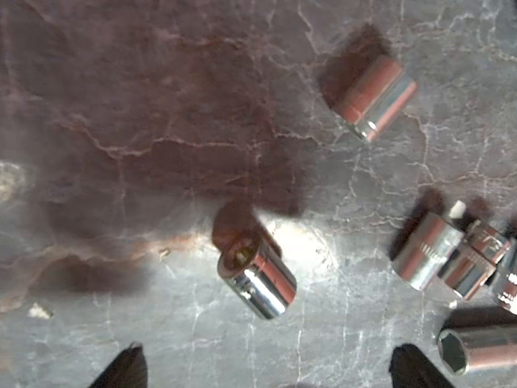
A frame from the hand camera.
In the wrist-mounted camera's frame, is an up or a down shift needed to point at the fat chrome socket at (256, 274)?
up
distance from camera to the fat chrome socket at (256, 274)? Use mm.
103
Q: lateral offset of the fat chrome socket at (256, 274) from the end effector's fingertips. Use mm.
left 3
